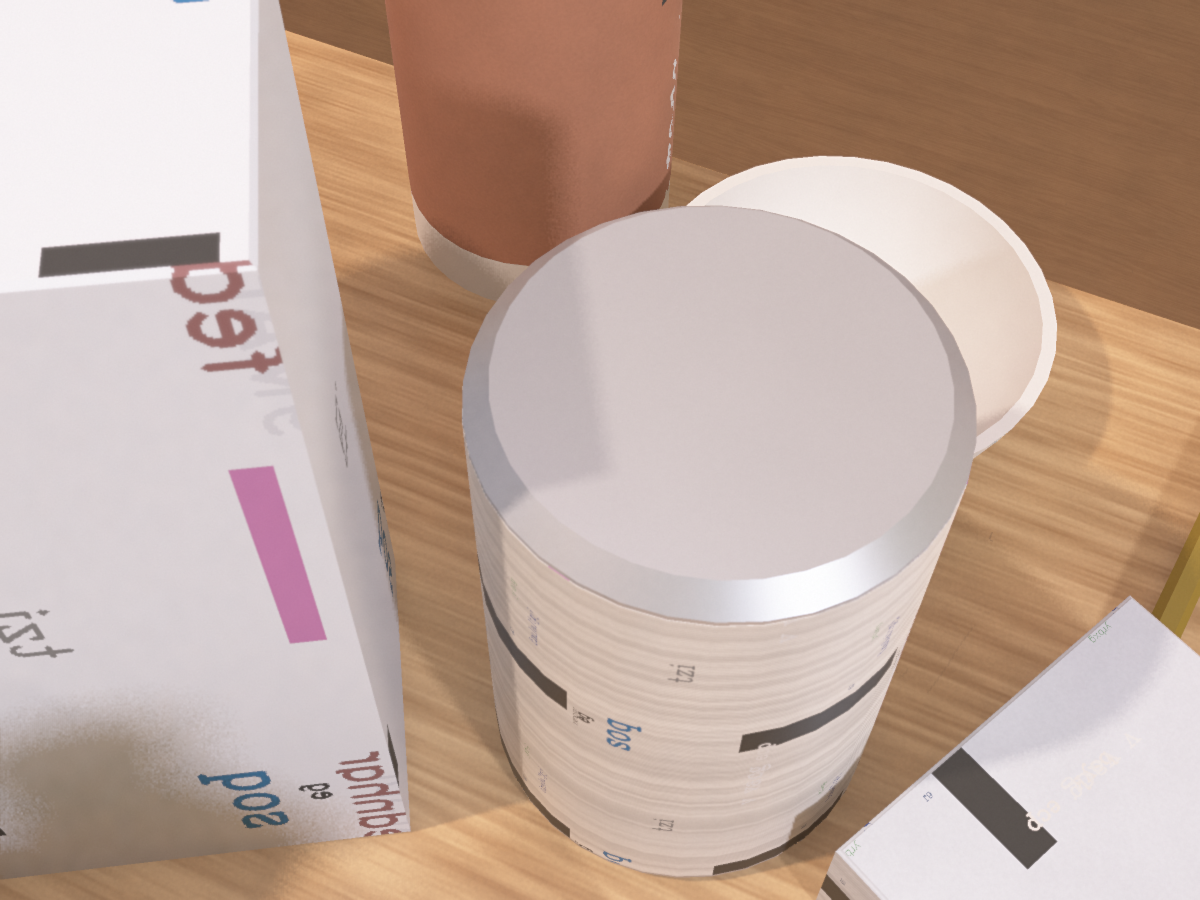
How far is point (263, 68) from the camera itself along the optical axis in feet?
0.57

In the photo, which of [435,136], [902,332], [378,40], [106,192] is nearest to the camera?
[106,192]

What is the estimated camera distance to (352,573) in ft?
0.73

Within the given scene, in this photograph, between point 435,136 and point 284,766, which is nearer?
point 284,766

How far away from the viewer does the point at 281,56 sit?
0.20 metres

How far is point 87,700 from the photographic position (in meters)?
0.23

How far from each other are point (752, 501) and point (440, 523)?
138 mm

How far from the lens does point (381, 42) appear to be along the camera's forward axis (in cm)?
179.2

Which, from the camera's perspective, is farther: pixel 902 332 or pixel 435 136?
pixel 435 136

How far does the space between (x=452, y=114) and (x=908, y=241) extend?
11.2 centimetres

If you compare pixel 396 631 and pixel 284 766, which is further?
pixel 396 631

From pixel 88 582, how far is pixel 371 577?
64mm

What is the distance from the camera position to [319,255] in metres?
0.22

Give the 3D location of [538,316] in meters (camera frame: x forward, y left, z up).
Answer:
(0.219, 0.009, 0.019)

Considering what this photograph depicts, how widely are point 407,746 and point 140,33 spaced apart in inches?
6.54

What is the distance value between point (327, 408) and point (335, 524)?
17mm

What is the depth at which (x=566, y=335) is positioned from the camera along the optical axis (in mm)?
217

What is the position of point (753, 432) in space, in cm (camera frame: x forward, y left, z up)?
(20.8, -2.1, 0.2)

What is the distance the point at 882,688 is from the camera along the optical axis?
0.812 ft

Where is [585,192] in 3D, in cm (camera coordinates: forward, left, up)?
(33.3, 0.3, 5.7)

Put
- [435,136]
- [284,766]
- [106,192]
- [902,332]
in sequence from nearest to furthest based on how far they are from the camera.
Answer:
[106,192]
[902,332]
[284,766]
[435,136]

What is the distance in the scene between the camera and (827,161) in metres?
0.35

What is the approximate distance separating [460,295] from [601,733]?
0.16m
